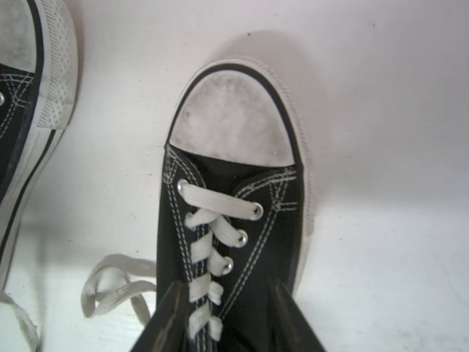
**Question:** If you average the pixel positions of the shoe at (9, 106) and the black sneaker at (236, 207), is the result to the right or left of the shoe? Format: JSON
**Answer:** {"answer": "right"}

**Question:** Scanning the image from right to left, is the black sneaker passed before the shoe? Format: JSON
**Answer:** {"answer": "yes"}

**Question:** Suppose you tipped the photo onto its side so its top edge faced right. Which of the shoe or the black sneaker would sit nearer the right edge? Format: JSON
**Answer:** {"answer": "the shoe"}

